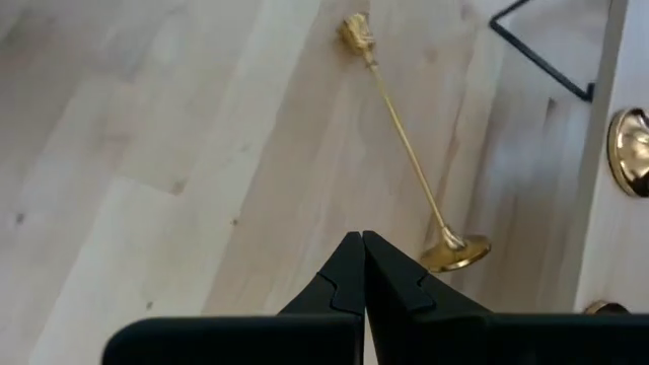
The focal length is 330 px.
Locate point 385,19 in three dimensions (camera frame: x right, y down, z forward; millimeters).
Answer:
(62, -176, 345)

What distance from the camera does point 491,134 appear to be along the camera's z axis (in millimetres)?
394

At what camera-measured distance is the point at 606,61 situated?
0.253 metres

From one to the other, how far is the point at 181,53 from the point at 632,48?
0.360 meters

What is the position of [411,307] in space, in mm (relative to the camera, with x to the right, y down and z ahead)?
(15, 22, 60)

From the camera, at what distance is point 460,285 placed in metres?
0.360

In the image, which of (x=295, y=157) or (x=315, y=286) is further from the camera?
(x=295, y=157)

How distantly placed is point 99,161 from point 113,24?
105mm

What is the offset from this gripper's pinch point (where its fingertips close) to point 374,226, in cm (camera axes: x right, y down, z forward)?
(3.7, 2.1, 21.3)

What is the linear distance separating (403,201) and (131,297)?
25.1 centimetres

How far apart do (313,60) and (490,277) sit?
1.014 feet

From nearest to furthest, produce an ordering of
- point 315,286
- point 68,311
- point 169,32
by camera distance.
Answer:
point 315,286, point 68,311, point 169,32

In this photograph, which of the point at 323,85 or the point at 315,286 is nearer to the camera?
the point at 315,286

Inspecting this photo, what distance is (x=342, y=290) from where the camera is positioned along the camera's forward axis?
0.220ft

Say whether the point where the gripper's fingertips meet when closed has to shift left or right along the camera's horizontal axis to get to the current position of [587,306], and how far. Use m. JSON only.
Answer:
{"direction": "right", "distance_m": 0.159}

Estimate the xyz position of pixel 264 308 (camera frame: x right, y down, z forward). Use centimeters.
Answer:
(-5.3, 10.3, 27.5)

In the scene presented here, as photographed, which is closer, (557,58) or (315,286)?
(315,286)

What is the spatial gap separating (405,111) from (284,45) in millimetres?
140

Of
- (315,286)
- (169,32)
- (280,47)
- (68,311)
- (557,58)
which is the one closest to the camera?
(315,286)

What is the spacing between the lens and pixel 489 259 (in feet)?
1.241

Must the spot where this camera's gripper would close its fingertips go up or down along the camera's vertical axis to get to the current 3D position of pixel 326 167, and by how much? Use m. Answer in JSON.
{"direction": "up", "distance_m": 0.036}

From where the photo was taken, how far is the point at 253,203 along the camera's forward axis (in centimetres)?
27.8

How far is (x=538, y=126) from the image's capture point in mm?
429

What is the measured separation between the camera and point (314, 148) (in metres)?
0.303

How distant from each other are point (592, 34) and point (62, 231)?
0.698m

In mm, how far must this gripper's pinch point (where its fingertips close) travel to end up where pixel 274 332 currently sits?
76

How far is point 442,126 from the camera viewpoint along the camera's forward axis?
36.5 centimetres
